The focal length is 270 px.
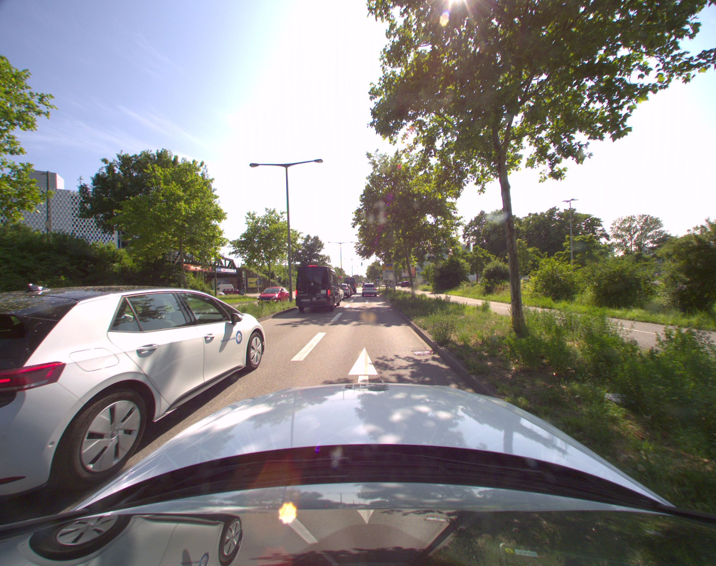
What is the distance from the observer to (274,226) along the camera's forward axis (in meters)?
37.1

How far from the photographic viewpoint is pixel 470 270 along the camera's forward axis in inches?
1502

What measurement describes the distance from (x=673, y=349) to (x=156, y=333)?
661cm

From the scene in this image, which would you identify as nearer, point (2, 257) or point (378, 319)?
point (378, 319)

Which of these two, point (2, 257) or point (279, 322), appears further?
point (2, 257)

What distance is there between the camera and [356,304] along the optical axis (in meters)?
20.4

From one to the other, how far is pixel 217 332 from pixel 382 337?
4.89 metres

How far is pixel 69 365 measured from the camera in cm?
193

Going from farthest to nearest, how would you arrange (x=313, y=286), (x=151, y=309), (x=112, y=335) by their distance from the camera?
(x=313, y=286)
(x=151, y=309)
(x=112, y=335)

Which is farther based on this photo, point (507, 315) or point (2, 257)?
point (2, 257)

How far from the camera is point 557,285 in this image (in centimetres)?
1576

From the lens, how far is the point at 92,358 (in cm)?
208

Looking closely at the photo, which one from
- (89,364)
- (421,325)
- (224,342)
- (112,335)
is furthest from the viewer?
(421,325)

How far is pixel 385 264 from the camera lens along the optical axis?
1875 inches

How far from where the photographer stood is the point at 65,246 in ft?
86.3

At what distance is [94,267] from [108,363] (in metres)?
37.2

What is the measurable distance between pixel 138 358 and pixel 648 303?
15.4 meters

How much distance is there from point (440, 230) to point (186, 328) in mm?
19286

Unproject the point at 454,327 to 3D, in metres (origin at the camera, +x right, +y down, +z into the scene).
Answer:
(2.53, 1.26, 7.38)

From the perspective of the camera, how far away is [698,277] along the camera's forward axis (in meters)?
8.96

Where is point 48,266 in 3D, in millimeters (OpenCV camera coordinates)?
(-28048, -1360, 23900)

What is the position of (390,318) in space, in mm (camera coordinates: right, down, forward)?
(1256, 1637, 12092)

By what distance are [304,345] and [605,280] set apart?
13.4 m
